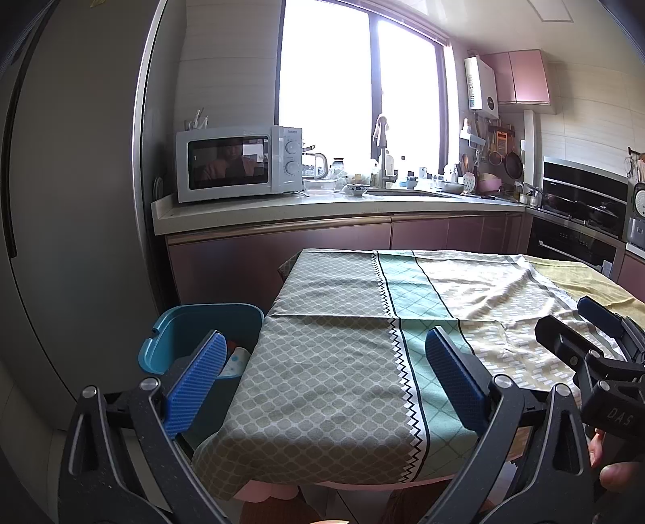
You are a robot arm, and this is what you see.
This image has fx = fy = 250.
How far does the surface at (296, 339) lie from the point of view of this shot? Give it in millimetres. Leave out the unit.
275
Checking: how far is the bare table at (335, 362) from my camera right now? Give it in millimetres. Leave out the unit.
242
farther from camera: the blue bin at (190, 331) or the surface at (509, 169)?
surface at (509, 169)
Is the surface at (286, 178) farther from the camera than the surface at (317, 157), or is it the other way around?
surface at (317, 157)
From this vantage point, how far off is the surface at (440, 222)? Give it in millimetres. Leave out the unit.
973
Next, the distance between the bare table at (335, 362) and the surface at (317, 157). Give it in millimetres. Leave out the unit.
1098
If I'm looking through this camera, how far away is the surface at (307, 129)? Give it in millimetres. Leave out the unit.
1299
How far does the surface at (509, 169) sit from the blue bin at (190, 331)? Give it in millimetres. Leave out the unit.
2587
